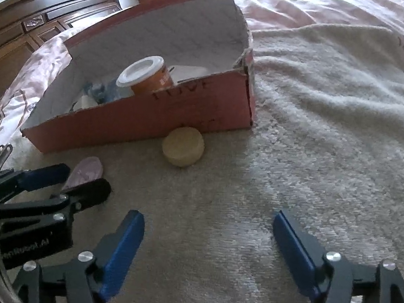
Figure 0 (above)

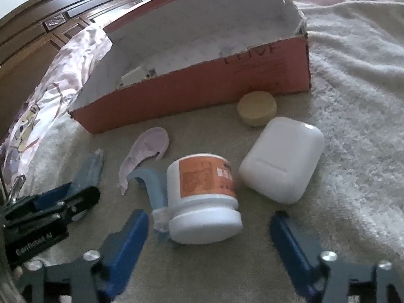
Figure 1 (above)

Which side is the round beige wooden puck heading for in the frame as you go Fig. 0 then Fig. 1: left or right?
right
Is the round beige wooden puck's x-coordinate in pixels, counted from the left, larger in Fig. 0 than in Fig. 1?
no
